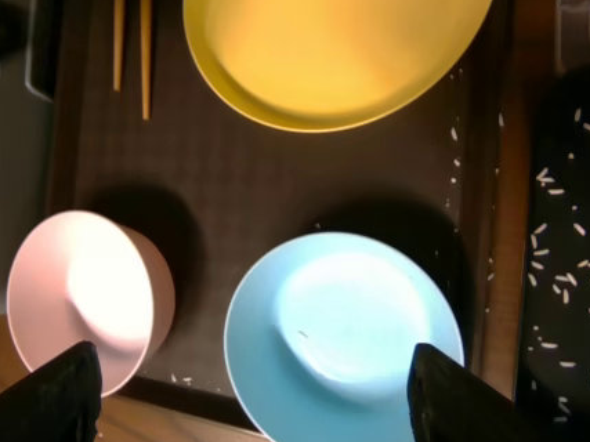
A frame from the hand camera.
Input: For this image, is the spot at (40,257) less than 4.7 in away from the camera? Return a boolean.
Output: false
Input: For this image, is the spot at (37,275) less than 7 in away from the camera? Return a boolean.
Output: false
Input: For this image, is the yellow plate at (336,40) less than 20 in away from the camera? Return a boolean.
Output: true
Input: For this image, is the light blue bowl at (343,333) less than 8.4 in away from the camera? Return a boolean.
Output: false
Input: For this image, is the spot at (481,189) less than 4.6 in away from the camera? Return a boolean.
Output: false
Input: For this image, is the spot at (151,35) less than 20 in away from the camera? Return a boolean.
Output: true
